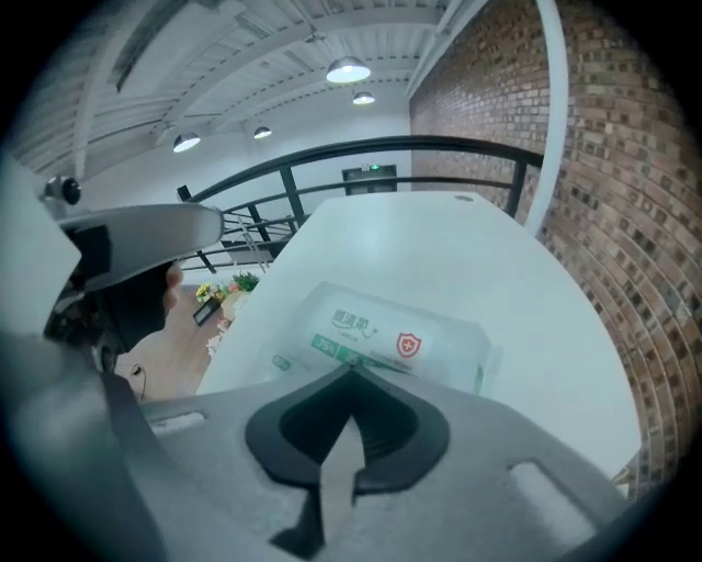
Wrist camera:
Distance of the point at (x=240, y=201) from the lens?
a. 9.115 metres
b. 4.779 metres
b
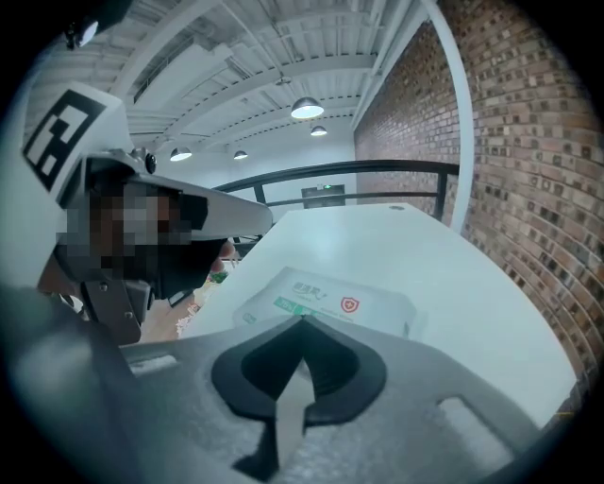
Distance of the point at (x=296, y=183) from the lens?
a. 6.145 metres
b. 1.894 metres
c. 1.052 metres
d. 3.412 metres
a
